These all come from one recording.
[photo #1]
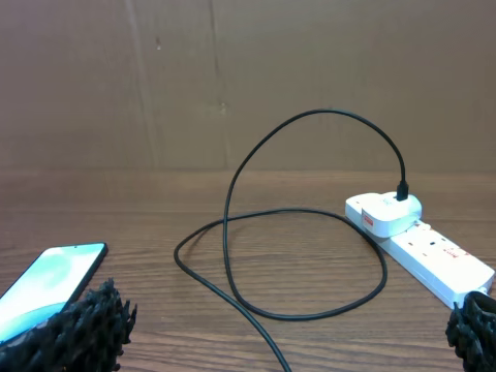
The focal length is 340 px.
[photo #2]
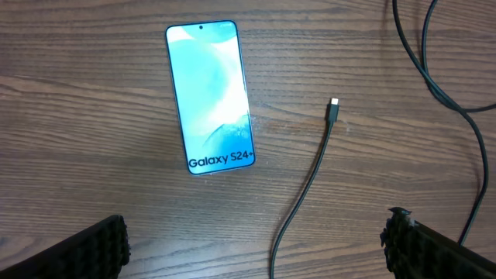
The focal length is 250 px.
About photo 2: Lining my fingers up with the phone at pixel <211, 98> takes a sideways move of 3.9 cm to the left.
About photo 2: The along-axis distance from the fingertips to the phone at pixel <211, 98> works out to 18.8 cm.
